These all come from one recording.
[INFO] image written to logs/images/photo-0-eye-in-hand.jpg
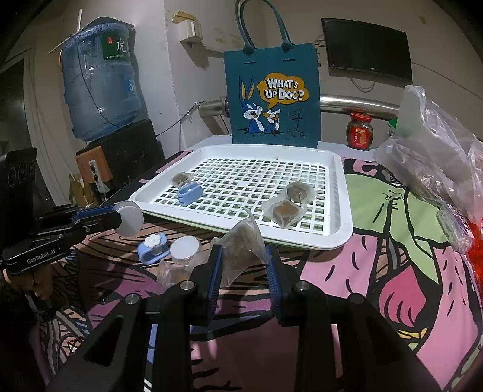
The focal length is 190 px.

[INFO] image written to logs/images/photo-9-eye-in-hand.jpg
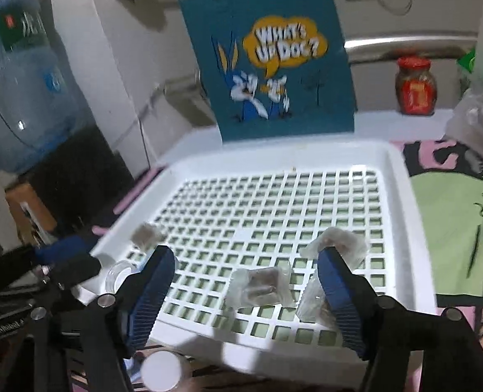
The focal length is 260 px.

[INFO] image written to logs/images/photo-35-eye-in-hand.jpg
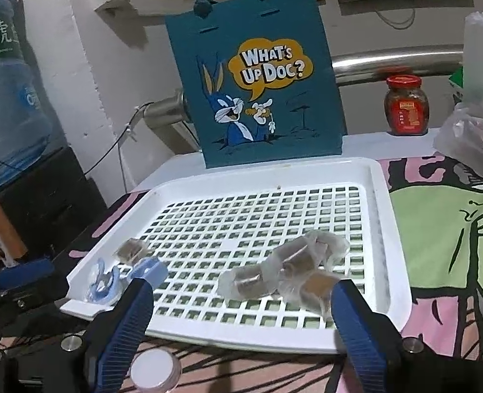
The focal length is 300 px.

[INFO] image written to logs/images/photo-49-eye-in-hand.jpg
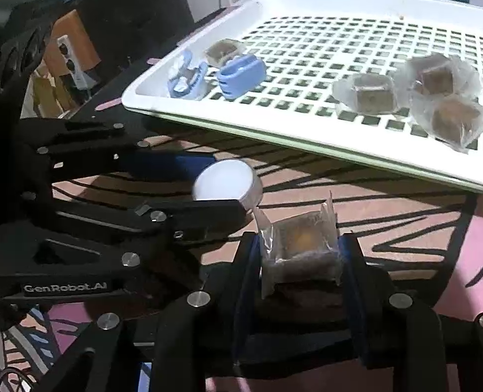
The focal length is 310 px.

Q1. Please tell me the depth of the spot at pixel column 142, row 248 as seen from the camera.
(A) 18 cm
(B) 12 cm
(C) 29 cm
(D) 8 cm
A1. B

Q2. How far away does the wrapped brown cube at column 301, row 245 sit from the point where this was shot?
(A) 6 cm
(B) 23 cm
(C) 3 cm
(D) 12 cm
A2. D

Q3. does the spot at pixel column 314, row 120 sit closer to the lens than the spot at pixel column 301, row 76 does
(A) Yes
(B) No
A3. A

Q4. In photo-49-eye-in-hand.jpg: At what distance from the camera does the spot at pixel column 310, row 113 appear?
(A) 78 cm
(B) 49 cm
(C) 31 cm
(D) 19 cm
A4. D

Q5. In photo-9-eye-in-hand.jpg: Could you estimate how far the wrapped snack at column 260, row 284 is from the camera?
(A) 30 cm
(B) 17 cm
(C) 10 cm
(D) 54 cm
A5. B

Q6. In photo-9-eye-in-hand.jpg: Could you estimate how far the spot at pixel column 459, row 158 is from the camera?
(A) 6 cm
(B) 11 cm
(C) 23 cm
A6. C

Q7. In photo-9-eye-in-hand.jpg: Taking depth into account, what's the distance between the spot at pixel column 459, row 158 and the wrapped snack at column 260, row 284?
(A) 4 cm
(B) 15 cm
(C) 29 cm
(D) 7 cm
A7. C

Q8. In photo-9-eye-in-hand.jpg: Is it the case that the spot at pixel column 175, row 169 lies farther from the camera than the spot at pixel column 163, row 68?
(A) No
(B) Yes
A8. A

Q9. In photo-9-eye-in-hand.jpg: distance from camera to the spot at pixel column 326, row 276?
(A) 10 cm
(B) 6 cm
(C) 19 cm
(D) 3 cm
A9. A

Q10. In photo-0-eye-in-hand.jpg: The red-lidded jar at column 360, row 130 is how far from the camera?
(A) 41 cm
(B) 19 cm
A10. A

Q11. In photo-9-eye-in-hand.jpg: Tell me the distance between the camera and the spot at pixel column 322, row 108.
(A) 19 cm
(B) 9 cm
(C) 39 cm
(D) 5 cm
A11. C

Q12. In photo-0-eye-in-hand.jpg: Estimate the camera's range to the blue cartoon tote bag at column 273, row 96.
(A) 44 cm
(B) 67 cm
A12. A

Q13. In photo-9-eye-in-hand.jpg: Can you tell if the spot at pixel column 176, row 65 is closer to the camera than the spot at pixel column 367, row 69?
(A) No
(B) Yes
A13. A

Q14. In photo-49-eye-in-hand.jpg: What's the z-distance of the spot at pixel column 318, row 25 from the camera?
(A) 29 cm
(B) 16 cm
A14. A

